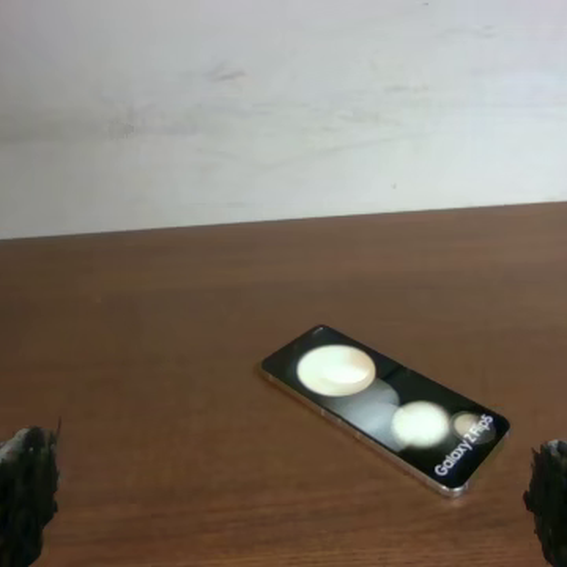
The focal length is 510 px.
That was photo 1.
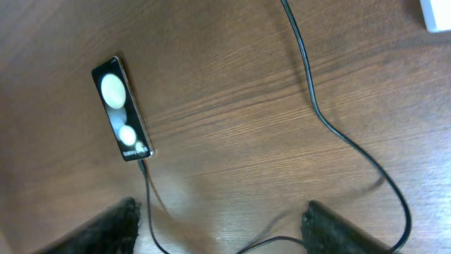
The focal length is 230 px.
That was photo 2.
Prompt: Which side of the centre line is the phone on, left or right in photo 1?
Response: right

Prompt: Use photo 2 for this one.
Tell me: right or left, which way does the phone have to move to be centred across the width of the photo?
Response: right

